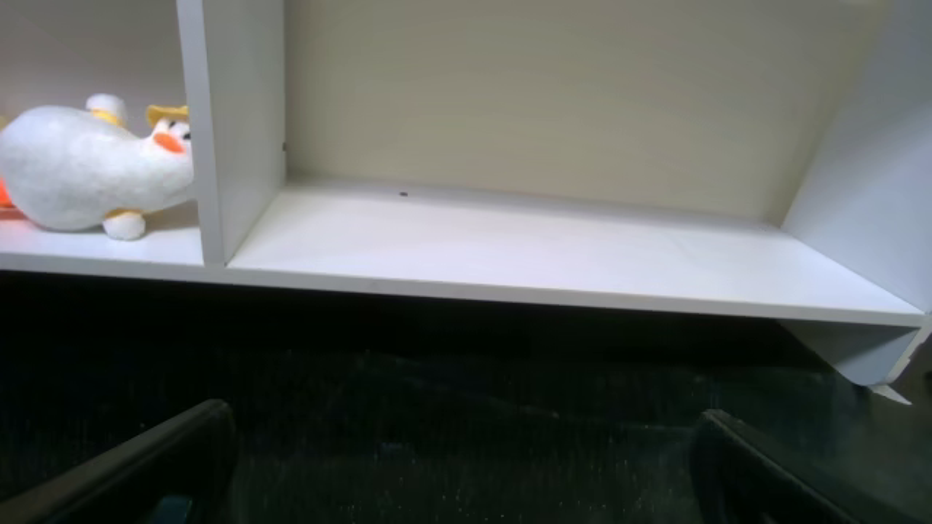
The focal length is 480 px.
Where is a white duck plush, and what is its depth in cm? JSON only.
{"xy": [92, 175], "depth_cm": 28.7}
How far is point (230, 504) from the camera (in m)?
0.26
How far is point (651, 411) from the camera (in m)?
0.37
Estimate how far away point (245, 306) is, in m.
0.43
